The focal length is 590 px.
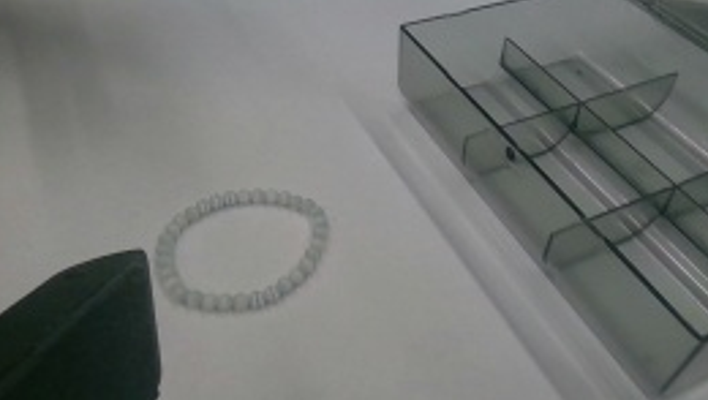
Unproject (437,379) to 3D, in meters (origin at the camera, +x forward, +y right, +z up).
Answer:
(0.198, 0.028, -0.061)

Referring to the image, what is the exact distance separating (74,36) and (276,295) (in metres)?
0.223

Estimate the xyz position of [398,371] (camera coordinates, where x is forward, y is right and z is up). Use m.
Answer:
(0.200, 0.016, -0.059)

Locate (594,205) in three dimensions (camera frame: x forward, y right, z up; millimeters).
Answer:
(253, 105, -2)

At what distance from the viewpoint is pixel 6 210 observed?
251 mm

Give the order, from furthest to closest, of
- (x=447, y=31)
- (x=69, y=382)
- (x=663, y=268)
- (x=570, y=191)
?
(x=447, y=31)
(x=570, y=191)
(x=663, y=268)
(x=69, y=382)

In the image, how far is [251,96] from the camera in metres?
0.309

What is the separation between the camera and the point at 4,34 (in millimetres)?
347

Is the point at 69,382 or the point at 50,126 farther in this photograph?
the point at 50,126

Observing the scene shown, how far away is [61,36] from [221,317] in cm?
22.3

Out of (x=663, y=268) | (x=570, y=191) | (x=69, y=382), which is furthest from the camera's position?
(x=570, y=191)

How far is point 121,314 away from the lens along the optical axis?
0.077 metres

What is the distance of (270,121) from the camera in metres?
0.295

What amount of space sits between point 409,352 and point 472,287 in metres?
0.038

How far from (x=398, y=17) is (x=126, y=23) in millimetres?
162

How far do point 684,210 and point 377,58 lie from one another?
179 millimetres

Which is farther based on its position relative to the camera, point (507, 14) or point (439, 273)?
point (507, 14)

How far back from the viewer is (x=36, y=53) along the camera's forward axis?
33.5 cm

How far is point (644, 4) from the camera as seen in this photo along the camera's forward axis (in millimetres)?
290

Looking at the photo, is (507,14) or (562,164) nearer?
(562,164)

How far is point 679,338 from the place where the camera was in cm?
16.4

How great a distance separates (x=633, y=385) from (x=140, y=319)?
177 millimetres

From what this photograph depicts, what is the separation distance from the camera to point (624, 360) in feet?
0.648
